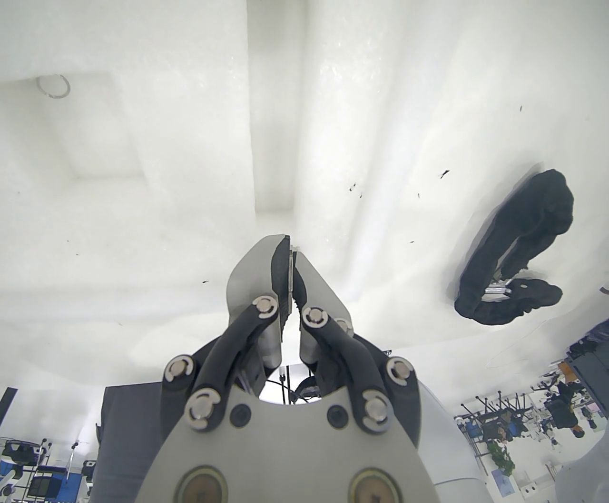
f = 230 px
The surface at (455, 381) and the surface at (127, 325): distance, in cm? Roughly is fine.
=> Approx. 378cm
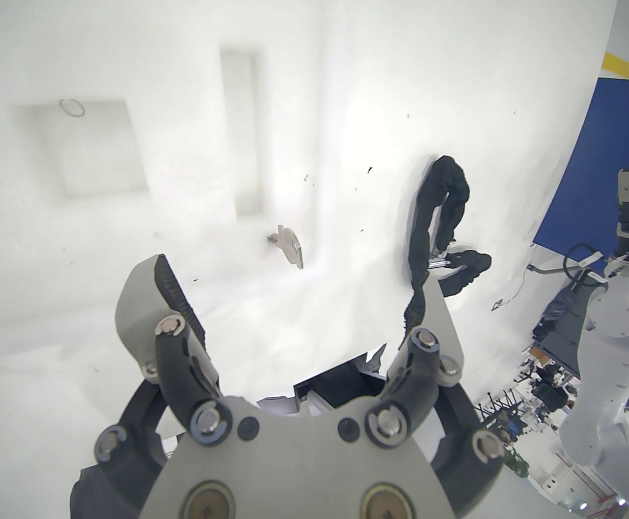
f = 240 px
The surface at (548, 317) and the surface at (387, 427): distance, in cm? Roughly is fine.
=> Approx. 476cm
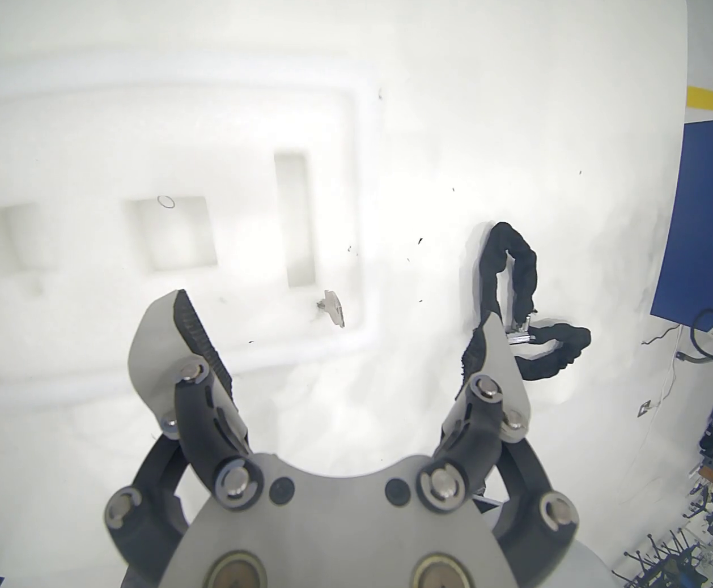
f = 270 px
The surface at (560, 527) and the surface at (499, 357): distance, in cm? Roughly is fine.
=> Approx. 5cm
